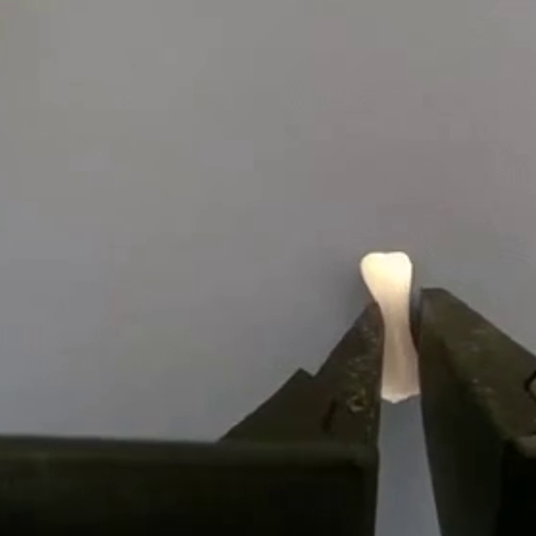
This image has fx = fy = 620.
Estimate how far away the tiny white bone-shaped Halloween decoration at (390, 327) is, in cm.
10.2
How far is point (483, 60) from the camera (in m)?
0.115
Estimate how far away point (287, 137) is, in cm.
11.2
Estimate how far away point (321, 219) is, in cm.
11.0
